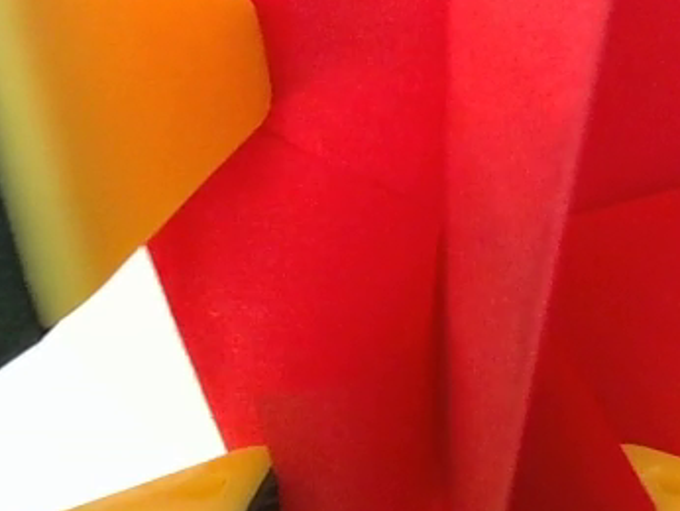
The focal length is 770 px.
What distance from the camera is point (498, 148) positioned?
0.276ft

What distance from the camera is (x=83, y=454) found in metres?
0.140

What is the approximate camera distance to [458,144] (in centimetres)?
8.9

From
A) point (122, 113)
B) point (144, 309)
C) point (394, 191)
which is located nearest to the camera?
point (122, 113)

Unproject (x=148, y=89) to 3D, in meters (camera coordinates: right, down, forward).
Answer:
(-0.017, -0.015, 0.071)

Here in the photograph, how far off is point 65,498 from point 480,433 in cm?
9.0

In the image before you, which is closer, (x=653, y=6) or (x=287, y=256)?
(x=653, y=6)

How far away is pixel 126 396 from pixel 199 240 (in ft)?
0.130

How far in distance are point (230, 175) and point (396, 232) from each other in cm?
2.3

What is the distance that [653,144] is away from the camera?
0.262ft

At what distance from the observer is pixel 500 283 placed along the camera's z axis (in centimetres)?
8.6

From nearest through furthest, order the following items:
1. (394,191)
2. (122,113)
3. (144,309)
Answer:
(122,113), (394,191), (144,309)

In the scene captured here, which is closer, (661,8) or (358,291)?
(661,8)

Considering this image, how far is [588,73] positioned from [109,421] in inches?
3.82

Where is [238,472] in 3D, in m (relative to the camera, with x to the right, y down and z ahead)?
(-0.010, 0.023, 0.085)

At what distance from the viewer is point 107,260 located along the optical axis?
0.221ft

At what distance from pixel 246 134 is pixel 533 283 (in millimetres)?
37

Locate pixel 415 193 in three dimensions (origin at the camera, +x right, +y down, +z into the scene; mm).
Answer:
(9, -8, 94)

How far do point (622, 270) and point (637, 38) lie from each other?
2.6cm

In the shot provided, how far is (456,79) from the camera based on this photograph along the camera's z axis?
3.41 inches

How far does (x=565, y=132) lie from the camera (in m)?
0.081

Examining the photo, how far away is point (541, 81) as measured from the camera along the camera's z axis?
8.1 centimetres
